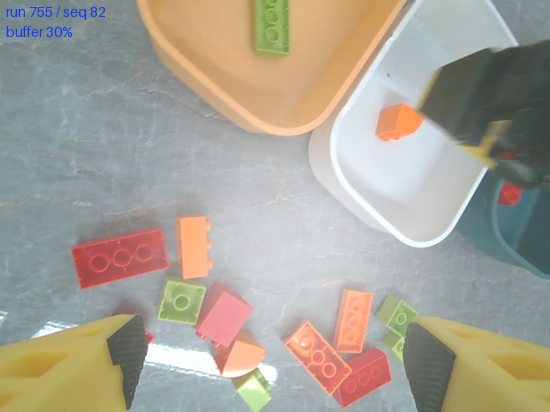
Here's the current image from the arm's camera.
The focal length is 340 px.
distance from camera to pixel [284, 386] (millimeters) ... 335
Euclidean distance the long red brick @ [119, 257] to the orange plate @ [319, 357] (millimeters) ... 204
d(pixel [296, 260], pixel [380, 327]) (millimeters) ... 135
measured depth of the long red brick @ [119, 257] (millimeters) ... 254
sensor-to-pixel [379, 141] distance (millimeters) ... 361
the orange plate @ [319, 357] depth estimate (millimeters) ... 321
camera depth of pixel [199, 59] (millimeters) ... 285
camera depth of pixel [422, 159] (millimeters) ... 384
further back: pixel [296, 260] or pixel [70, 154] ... pixel [296, 260]
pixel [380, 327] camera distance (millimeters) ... 376
